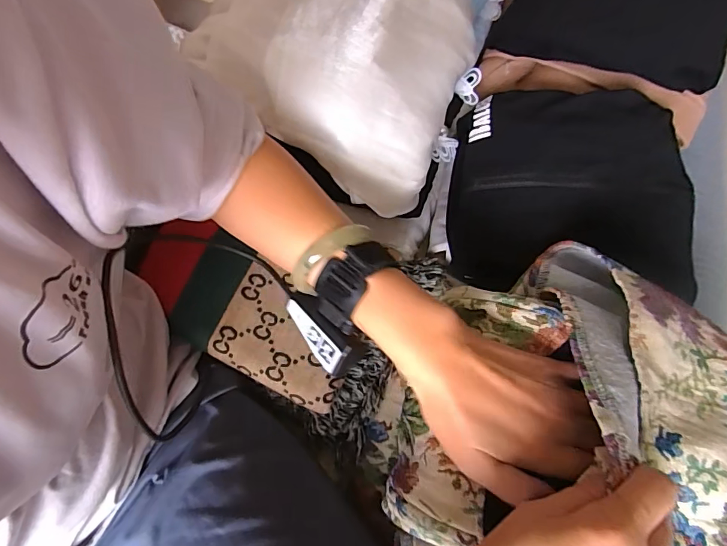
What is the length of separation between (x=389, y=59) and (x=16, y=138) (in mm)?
324

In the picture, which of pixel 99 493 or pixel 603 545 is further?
pixel 99 493

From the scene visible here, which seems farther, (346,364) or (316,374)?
(316,374)

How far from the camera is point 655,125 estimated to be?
0.464m

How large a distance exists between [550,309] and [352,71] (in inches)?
10.19

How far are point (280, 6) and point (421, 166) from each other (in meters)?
0.190

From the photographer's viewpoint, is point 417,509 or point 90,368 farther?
point 417,509

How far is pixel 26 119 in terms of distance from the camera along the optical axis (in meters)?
0.147

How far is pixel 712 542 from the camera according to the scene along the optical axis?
25.8 centimetres

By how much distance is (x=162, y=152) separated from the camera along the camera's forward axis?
8.23 inches

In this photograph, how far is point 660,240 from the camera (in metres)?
0.408

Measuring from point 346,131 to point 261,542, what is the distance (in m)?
0.338

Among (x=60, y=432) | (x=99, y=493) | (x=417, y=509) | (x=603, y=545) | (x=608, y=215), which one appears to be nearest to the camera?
(x=603, y=545)

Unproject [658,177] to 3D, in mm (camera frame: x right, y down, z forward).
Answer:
(286, -92, 428)

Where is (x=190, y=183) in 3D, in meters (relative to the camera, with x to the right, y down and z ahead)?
(-0.092, -0.048, 0.235)

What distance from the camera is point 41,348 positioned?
0.689ft

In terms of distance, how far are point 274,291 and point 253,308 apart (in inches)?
0.94

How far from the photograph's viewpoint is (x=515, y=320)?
1.043 ft

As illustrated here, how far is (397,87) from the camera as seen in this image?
40.1 centimetres

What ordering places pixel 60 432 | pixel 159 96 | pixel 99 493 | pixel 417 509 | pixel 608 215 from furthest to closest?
pixel 608 215
pixel 99 493
pixel 417 509
pixel 60 432
pixel 159 96

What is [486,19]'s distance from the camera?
0.604 metres

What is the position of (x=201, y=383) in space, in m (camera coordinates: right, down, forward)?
(-0.158, 0.108, 0.428)

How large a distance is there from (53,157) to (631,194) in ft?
1.479
